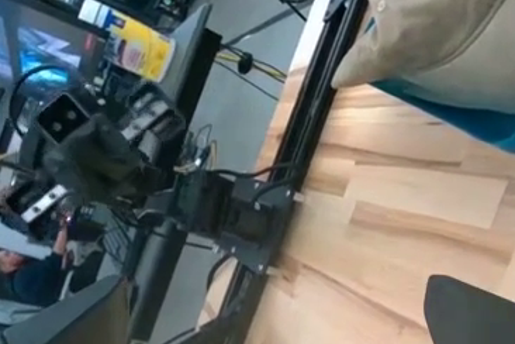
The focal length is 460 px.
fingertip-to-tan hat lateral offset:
right 167 millimeters
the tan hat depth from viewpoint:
328 millimeters
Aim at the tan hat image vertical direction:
up
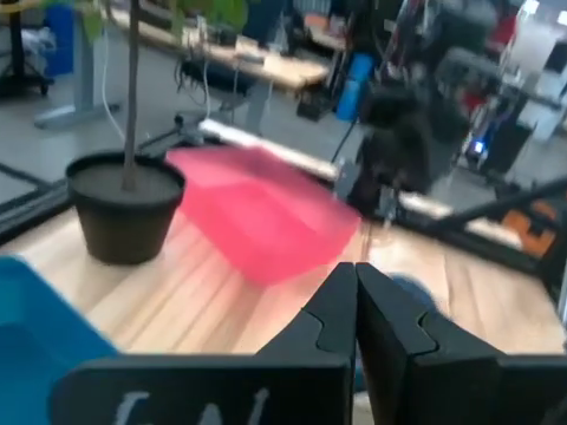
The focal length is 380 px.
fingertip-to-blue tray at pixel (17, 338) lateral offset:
left 282 millimeters
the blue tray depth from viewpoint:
337 millimeters
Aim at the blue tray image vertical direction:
down
